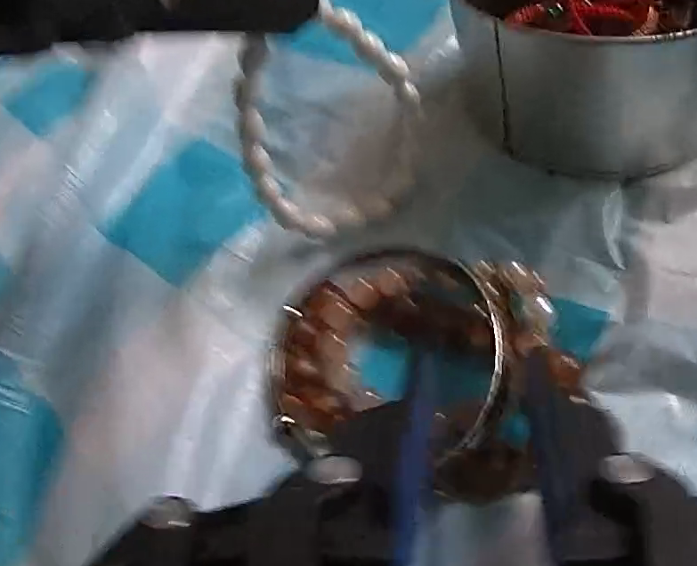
The spot at pixel (132,360) is how far from the camera? No need to be exact. Answer in a sentence.
Answer:
The distance from the camera to the spot at pixel (132,360) is 15cm.
Compare the depth of the spot at pixel (188,455) and the spot at pixel (490,223). Which is farther? Answer in a sentence.
Answer:
When the spot at pixel (188,455) and the spot at pixel (490,223) are compared by camera distance, the farther is the spot at pixel (490,223).
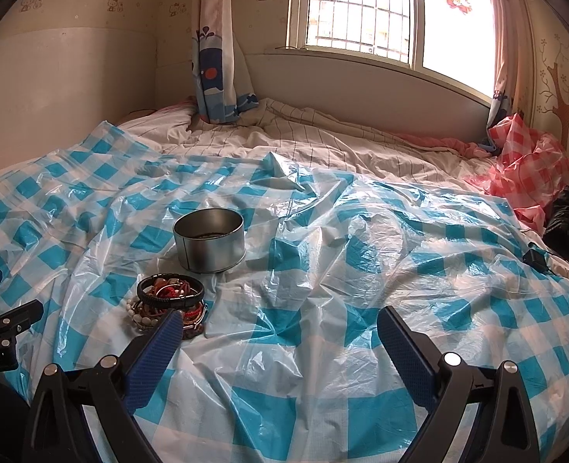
The spot at pixel (383,392) is how far from the camera? No need to be exact. Answer in a sentence.
Answer:
The distance from the camera to the spot at pixel (383,392) is 16cm.
Compare the depth of the spot at pixel (329,290) and the spot at pixel (329,381). Which is farther? Answer in a sentence.
Answer:
When the spot at pixel (329,290) and the spot at pixel (329,381) are compared by camera distance, the farther is the spot at pixel (329,290).
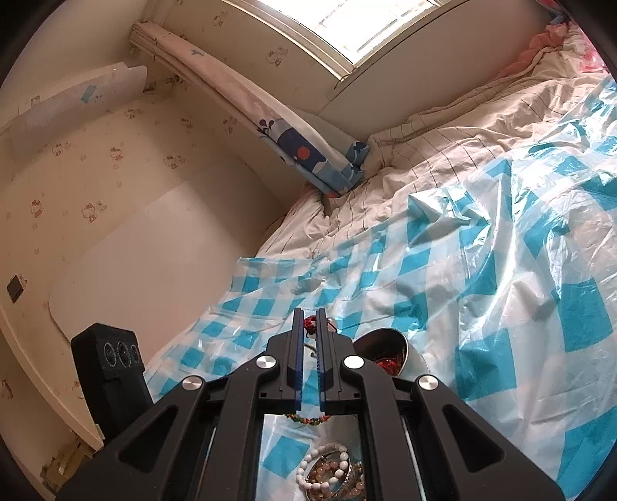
The spot at pixel (369,90) is how far from the camera? No need to be exact. Answer in a sentence.
Answer:
The distance from the camera to the spot at pixel (369,90) is 81cm.
Compare the depth of the spot at pixel (467,162) and the spot at pixel (231,337). Which is farther? Answer in a sentence.
Answer:
When the spot at pixel (467,162) and the spot at pixel (231,337) are compared by camera distance, the farther is the spot at pixel (231,337).
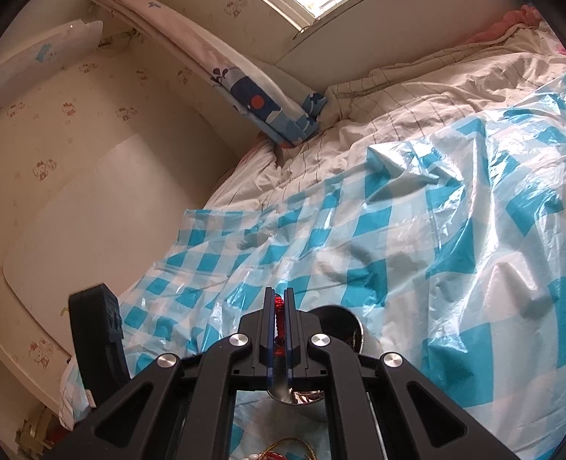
The spot at pixel (446,161) is how far from the camera? No need to be exact. Answer in a sentence.
Answer:
The distance from the camera to the spot at pixel (446,161) is 27cm.
Compare the depth of the spot at pixel (236,116) and the spot at pixel (144,359). Which is farther? Answer in a sentence.
Answer:
When the spot at pixel (236,116) and the spot at pixel (144,359) are compared by camera distance, the farther is the spot at pixel (236,116).
